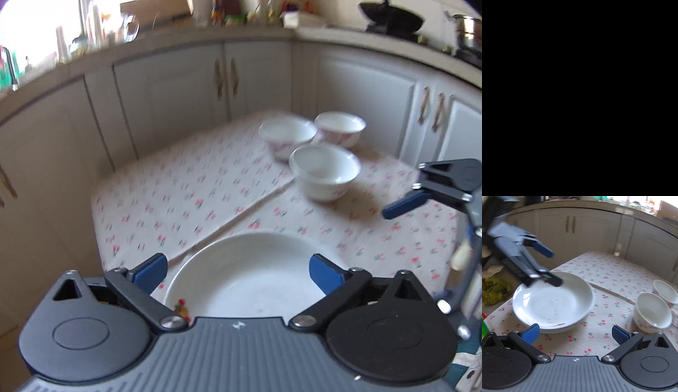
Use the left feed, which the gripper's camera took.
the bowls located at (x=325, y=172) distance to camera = 37 centimetres.
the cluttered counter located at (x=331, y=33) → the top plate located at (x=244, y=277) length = 88 centimetres.
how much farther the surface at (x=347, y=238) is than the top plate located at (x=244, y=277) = 4 centimetres.
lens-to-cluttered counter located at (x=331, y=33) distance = 61 centimetres.
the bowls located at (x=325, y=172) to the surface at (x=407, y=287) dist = 32 centimetres.
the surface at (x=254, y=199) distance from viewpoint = 36 centimetres.
